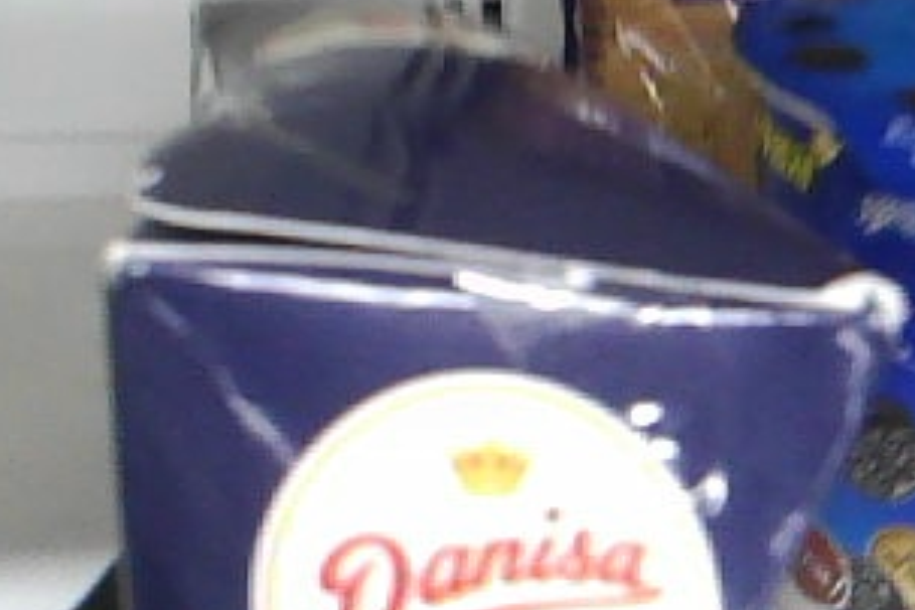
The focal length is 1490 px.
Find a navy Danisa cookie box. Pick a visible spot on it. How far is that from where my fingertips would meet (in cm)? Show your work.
Where the fingertips would meet: pixel (401, 597), depth ≈ 12.0 cm
Navy Danisa cookie box: pixel (493, 400), depth ≈ 6.9 cm
Forward = object depth - fingertip depth = 6.9 - 12.0 = -5.1 cm
Right of the fingertips ≈ 0.4 cm
Down from the fingertips ≈ -2.2 cm
Straight-line distance = √(forward² + right² + down²) = √((-5.1)² + 0.4² + (-2.2)²) = 5.6 cm
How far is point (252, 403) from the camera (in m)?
0.069
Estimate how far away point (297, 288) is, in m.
0.068
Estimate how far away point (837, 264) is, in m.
0.078
